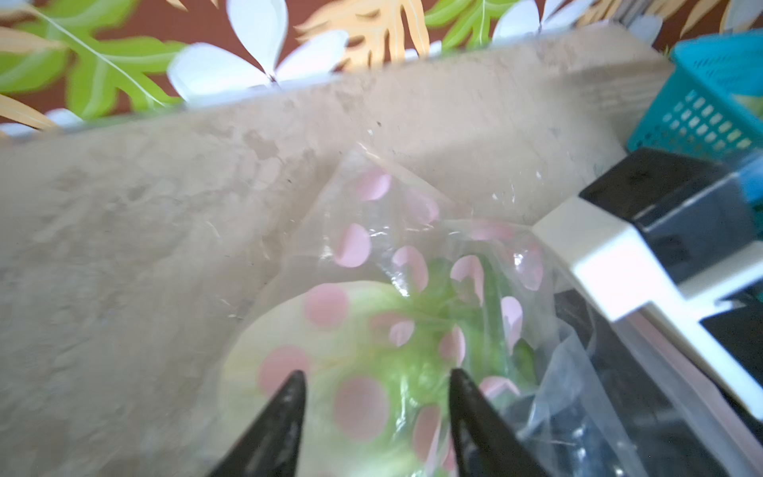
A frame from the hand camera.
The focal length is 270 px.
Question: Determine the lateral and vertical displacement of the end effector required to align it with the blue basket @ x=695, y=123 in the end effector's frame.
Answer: 33.2 centimetres to the right / 6.0 centimetres up

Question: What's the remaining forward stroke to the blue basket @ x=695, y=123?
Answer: 23.8 centimetres

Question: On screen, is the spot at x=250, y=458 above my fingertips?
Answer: no

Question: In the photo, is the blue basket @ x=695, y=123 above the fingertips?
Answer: yes

